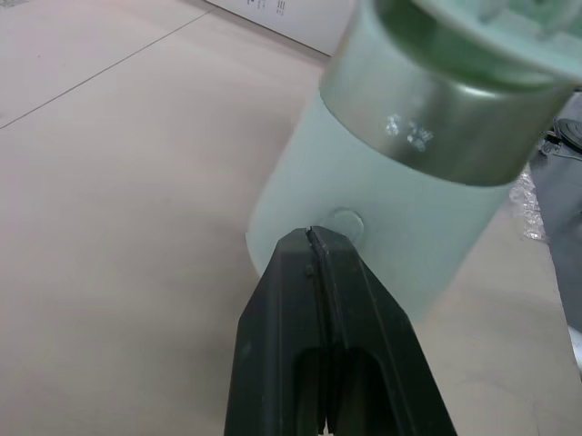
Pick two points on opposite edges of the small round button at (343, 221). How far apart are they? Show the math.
Physical span ≈ 1.1 cm
Opposite edges: (330, 214), (363, 233)
Span in the image = sqrt((363 - 330)^2 + (233 - 214)^2) = 38 px
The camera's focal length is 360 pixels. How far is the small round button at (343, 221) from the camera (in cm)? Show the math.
Depth = focal length * physical span / span in the image = 360 * 1.1 / 38 = 10.4 cm
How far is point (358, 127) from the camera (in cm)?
9.7
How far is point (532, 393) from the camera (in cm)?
17.4
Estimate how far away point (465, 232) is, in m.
0.10
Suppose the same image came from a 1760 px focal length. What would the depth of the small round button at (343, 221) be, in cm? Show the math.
Depth = focal length * physical span / span in the image = 1760 * 1.1 / 38 = 50.9 cm
